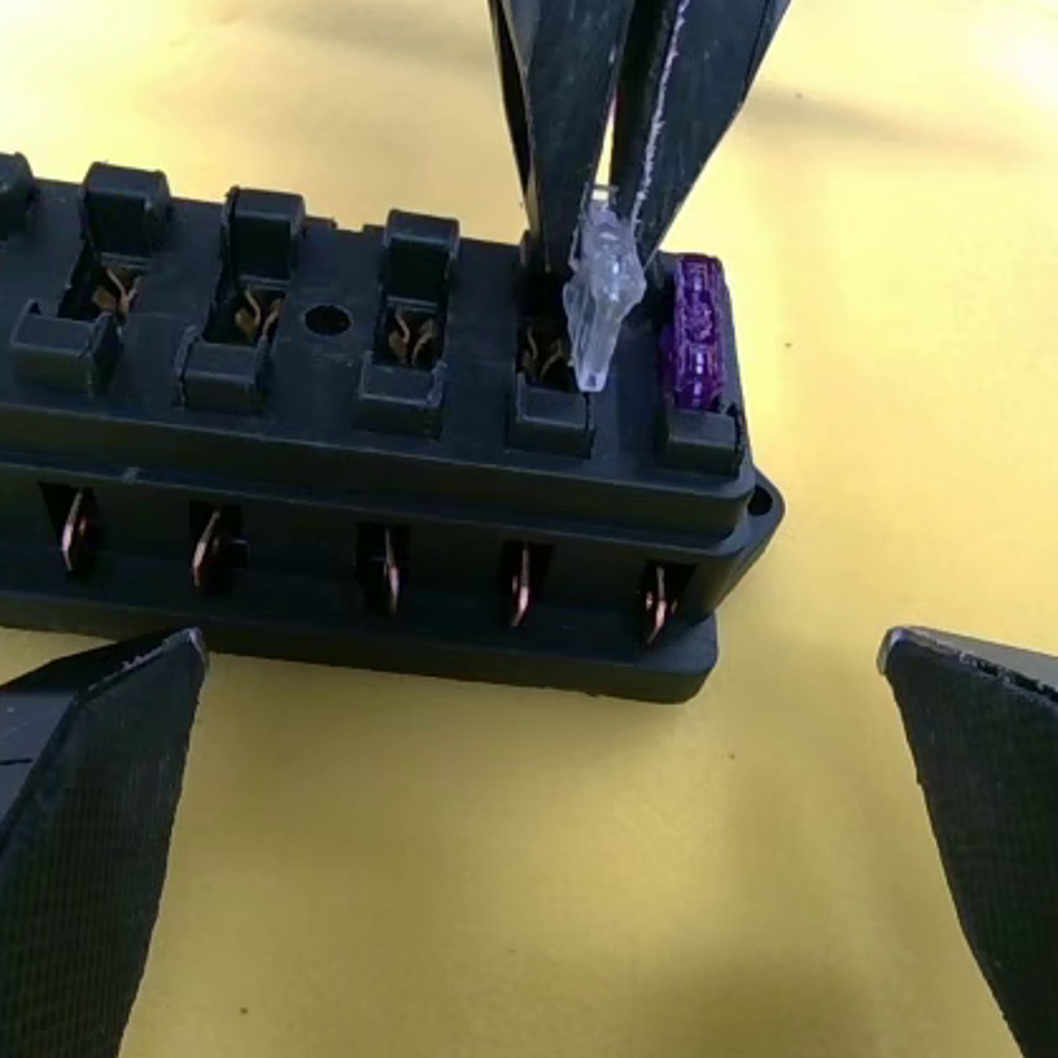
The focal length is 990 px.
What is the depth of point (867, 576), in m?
0.126
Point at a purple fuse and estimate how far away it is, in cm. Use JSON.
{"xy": [690, 344], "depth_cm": 9.6}
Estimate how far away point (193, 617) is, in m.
0.105
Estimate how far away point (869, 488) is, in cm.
13.5
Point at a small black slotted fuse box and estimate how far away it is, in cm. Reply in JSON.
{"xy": [140, 410], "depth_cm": 9.3}
